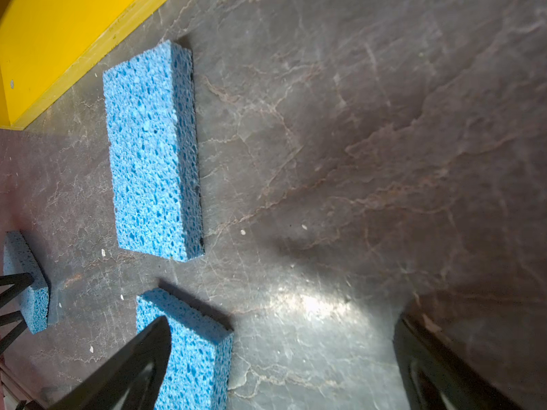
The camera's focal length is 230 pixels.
what sideways move puts the gripper in line with the placed blue sponge near x=19, y=262 in centimeters?
Answer: Left: 34.1 centimeters.
Along the gripper's pointing direction, how far is the fingertip plane from the placed blue sponge near x=19, y=262 in centimeters?
Answer: 18.1 centimeters.
